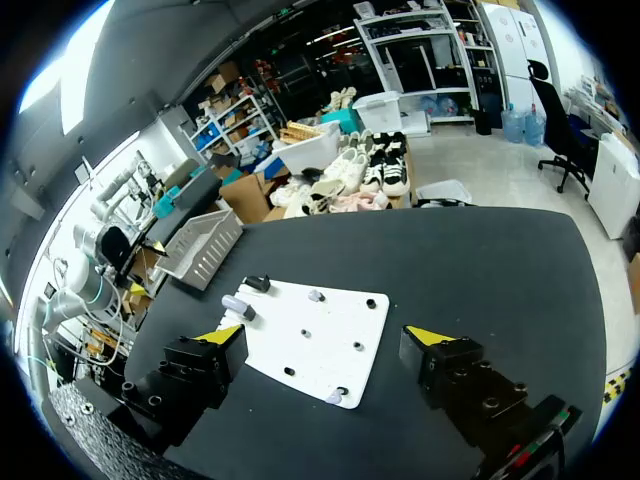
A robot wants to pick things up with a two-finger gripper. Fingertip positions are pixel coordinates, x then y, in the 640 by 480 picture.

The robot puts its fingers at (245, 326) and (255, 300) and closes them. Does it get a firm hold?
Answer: Yes

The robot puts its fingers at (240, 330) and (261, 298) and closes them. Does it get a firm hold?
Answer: Yes

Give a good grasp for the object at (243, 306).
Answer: [[237, 321], [248, 300]]

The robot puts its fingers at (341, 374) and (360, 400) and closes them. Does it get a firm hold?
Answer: No

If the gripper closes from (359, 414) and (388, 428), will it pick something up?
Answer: No

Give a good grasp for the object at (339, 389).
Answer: [[326, 388], [352, 402]]

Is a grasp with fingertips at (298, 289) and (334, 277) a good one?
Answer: No

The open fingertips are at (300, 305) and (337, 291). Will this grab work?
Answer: Yes

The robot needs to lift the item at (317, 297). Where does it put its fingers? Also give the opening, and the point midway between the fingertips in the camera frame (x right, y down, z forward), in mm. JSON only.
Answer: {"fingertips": [[315, 288], [321, 309]], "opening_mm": 41, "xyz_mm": [-9, 71, 313]}

